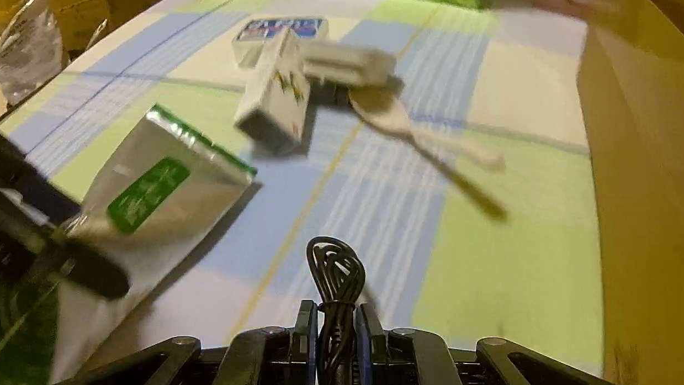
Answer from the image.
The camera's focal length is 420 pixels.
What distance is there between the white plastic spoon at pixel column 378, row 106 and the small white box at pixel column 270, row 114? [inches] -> 3.5 in
